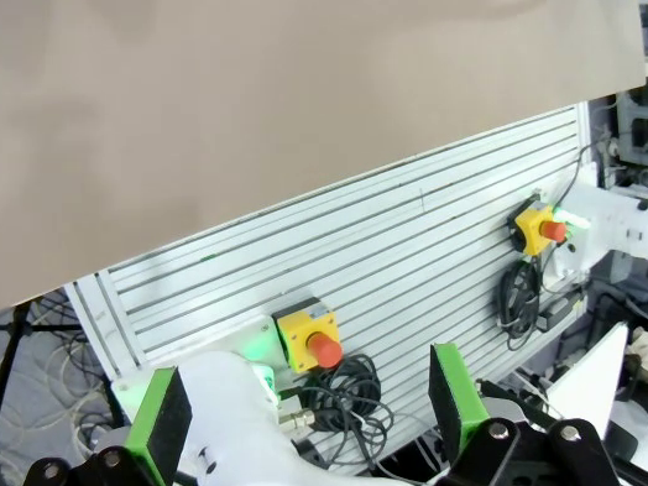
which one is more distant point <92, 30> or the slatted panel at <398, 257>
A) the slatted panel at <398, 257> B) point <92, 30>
A)
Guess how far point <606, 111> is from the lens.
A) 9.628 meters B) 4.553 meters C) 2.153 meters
C)
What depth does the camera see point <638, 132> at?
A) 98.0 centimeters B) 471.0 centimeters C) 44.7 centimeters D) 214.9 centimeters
D)
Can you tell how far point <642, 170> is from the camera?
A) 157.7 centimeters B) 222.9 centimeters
B)
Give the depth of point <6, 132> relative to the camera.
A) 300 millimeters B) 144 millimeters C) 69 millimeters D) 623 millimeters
A)
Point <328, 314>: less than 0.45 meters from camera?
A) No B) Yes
A)
